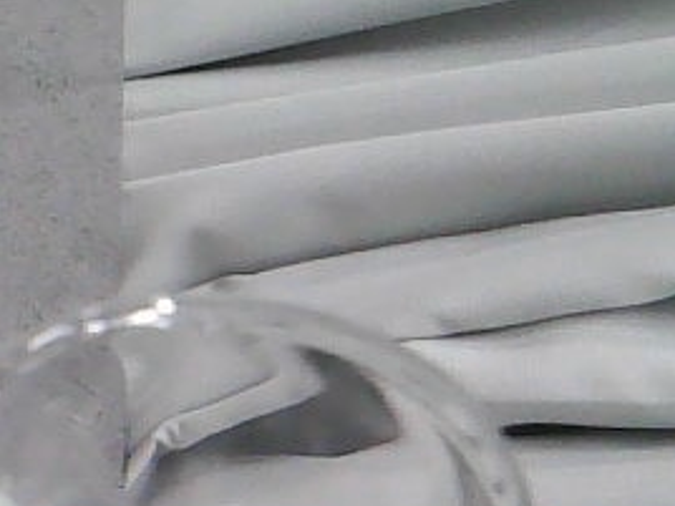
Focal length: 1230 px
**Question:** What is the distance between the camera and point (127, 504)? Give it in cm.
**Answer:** approx. 12.1 cm

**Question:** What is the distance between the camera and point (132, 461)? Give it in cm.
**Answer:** approx. 11.7 cm

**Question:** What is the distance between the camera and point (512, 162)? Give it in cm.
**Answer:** approx. 53.7 cm

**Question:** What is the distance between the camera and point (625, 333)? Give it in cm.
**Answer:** approx. 50.2 cm

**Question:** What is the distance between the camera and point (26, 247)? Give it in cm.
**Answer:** approx. 49.2 cm

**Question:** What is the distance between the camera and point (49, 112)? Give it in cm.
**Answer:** approx. 52.3 cm

